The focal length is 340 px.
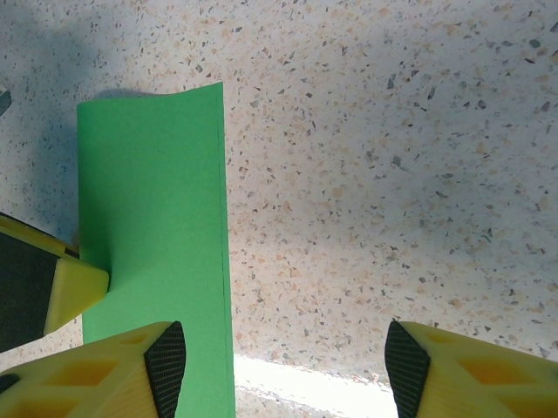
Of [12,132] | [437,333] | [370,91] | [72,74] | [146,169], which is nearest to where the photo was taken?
[437,333]

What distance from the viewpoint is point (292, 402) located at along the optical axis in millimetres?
155

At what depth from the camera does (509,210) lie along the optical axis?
119mm

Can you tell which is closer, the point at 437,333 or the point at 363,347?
the point at 437,333

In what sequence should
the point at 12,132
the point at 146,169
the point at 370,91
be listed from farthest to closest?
the point at 12,132 > the point at 146,169 > the point at 370,91

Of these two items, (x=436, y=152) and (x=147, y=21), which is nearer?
(x=436, y=152)

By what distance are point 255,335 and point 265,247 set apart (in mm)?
43

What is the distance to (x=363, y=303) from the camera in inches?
5.56

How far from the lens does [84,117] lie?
0.21 m

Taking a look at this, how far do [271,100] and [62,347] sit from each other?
0.21 meters

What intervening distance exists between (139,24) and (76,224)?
0.13 metres

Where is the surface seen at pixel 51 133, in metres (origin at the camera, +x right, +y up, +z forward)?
(-0.156, 0.054, 0.230)

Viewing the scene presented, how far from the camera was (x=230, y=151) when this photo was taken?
16.9 centimetres

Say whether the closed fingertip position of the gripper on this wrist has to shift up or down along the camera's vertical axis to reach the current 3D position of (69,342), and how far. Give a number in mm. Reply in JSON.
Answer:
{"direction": "down", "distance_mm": 51}

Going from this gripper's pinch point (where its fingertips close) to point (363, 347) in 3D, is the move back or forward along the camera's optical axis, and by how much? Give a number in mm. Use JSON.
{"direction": "forward", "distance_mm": 48}

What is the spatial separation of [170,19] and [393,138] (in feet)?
0.46

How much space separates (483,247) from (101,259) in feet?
0.65

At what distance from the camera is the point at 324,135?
5.84 inches

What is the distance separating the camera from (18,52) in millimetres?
247

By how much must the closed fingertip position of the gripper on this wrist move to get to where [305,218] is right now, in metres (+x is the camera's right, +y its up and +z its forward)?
(0.010, 0.032, 0.059)

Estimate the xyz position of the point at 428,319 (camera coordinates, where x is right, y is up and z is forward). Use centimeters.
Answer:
(5.7, -4.1, 13.1)

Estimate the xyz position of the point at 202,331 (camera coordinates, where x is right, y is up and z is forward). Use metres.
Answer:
(-0.040, -0.061, 0.174)

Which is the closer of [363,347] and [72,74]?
[363,347]

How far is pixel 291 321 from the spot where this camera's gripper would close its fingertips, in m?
0.06

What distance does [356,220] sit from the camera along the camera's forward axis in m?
0.14

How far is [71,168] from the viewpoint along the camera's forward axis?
8.71 inches

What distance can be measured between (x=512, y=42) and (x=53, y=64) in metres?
0.26
